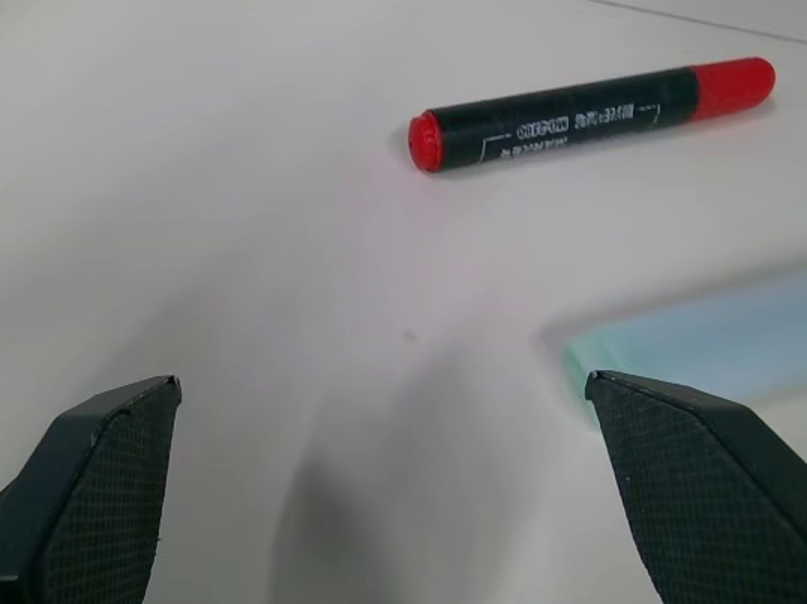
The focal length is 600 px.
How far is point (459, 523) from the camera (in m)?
0.126
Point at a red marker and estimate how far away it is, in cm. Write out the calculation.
Pixel: (474, 134)
Edges: (587, 84), (597, 137)
Apparent size = √((597 − 587)² + (137 − 84)²) = 54 px
Physical size ≈ 1.7 cm
Distance from the camera = focal length × physical size / apparent size = 600 × 1.7 / 54 = 18.9 cm
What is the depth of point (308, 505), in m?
0.128
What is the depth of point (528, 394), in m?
0.143
